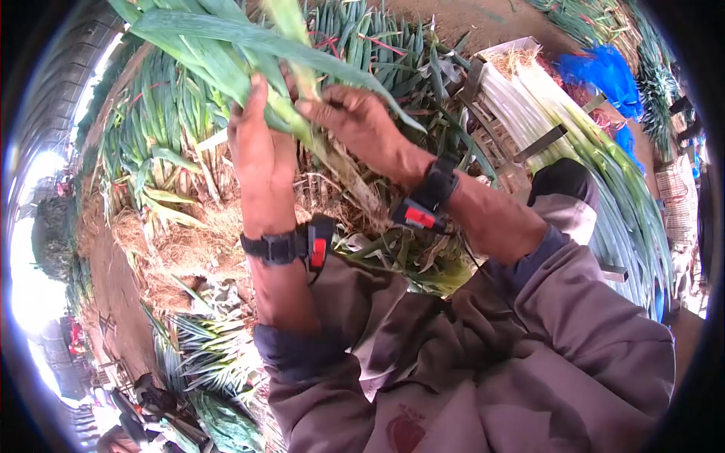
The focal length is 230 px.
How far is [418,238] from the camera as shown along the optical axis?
0.686 m

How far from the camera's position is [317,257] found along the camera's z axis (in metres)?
0.271

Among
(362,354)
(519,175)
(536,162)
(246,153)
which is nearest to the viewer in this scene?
(246,153)

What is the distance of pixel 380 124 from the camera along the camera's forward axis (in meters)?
0.236

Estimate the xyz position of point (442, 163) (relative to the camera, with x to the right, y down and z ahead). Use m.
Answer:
(0.090, -0.069, 0.241)

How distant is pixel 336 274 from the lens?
38.4 centimetres

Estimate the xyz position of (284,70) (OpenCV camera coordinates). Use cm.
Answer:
(-9.3, -18.7, 22.3)

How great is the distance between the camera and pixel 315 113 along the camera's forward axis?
0.245m

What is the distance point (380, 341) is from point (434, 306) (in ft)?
0.423

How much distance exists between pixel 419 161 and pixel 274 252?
186 millimetres

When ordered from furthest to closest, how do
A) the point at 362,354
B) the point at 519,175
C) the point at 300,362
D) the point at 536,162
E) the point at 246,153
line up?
1. the point at 519,175
2. the point at 536,162
3. the point at 362,354
4. the point at 300,362
5. the point at 246,153

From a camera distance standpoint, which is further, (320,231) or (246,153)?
(320,231)

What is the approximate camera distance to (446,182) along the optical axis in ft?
0.796

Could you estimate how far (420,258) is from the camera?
2.179 ft

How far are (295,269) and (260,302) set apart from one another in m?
0.061

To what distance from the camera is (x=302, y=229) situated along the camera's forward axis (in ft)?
0.879

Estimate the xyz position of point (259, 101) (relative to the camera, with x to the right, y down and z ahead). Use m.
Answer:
(-0.108, -0.131, 0.202)

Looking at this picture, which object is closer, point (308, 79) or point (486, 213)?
point (308, 79)

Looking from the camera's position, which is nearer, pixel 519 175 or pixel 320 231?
pixel 320 231

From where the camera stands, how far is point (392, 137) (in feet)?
0.795

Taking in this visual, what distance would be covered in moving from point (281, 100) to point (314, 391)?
34.1 cm

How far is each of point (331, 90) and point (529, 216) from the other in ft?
0.938

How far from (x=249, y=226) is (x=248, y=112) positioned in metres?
0.122
